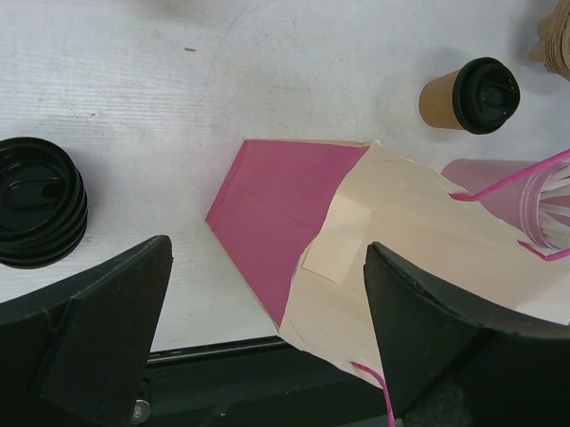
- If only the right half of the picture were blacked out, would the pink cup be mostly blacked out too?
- Yes.
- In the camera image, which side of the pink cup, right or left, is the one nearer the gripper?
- Left.
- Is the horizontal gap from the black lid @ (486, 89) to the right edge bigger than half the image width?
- No.
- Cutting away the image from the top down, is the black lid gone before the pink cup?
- Yes.
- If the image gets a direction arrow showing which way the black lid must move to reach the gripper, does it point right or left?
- Left.
